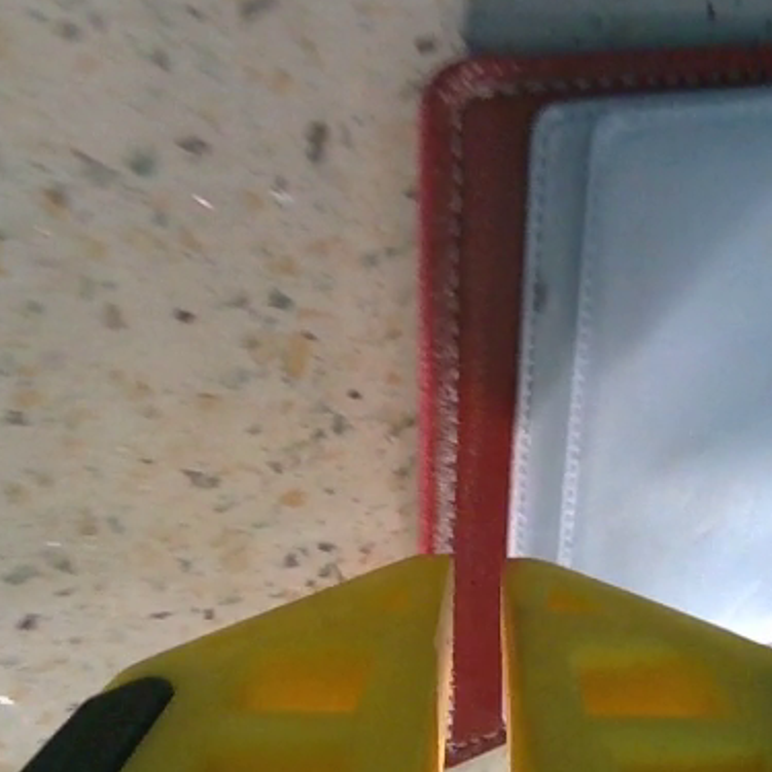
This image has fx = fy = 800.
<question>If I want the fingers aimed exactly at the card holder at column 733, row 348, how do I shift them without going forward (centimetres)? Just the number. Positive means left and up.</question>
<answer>-3.3, +2.0</answer>
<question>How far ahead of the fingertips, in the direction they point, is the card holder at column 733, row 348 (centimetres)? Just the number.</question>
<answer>2.4</answer>
